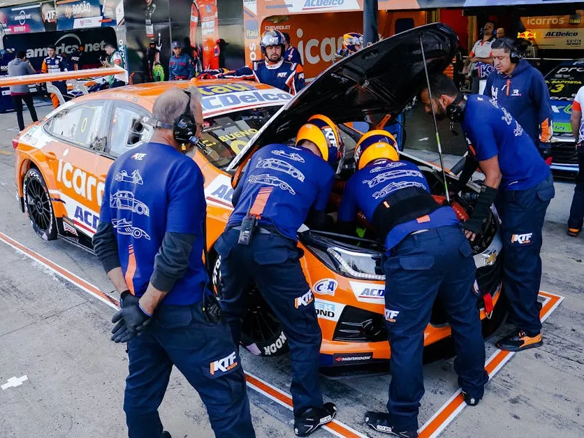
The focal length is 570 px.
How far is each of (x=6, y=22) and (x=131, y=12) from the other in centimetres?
933

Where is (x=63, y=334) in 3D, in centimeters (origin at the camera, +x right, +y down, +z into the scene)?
(-169, 85, 421)

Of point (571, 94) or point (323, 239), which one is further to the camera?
point (571, 94)

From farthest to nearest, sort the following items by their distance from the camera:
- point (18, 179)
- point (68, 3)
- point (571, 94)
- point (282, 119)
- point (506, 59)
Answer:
point (68, 3)
point (571, 94)
point (18, 179)
point (506, 59)
point (282, 119)

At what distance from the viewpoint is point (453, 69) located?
12640 mm

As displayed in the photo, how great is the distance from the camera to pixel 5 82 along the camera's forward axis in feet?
17.8

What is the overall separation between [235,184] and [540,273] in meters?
2.13

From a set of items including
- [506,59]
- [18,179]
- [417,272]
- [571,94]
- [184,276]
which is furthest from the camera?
[571,94]

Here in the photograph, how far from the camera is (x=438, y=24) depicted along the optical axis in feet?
11.2

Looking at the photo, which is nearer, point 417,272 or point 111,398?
point 417,272

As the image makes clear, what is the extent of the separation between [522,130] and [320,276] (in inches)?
66.2

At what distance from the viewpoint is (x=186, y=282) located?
7.74ft

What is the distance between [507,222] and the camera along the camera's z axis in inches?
145

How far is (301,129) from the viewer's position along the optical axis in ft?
10.7

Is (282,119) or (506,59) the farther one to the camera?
(506,59)

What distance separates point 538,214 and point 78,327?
3.38m

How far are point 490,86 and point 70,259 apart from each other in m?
4.38

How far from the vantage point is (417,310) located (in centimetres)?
290

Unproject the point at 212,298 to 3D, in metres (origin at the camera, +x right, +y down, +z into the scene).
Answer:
(-0.35, 0.35, 2.48)

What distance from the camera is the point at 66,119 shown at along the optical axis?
5388 mm

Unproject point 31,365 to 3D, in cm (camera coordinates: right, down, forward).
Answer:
(-176, 99, 384)

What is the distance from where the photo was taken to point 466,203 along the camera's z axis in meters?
4.11

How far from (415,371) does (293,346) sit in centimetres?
65
